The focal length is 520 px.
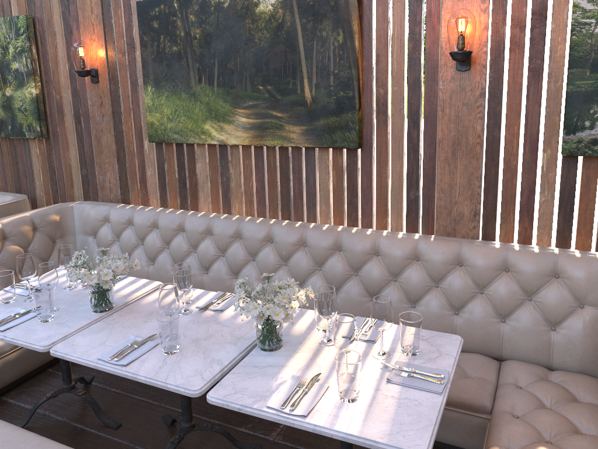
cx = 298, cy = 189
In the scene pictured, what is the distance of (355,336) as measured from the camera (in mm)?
1864

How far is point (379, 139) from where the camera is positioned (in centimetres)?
313

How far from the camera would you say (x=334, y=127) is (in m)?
3.16

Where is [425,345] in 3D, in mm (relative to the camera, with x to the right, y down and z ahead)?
(527, 648, 2153)

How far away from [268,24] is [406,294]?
1.84 meters

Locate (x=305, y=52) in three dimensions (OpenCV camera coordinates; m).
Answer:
(0.04, -0.83, 3.15)

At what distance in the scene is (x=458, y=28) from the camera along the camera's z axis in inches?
104

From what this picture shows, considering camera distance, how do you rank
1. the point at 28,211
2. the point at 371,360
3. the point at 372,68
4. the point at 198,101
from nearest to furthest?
the point at 371,360 → the point at 372,68 → the point at 198,101 → the point at 28,211

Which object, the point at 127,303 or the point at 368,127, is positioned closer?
the point at 127,303

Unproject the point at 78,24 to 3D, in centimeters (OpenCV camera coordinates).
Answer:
(-171, -128, 400)

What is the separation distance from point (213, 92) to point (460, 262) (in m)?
1.92

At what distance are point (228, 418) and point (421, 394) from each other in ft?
4.44

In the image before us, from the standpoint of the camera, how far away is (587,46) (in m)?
2.52

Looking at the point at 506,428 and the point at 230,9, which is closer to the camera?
the point at 506,428

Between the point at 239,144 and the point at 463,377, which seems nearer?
the point at 463,377

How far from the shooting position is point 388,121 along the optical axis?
3106 mm

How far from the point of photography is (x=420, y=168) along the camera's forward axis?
10.1 ft

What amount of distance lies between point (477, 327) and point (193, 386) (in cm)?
159

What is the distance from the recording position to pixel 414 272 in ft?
9.64

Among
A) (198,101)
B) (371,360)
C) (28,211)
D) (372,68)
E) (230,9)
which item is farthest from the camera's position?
(28,211)

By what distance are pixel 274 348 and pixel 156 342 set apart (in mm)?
525

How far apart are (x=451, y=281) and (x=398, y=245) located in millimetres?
352

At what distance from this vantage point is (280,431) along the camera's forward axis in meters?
2.67
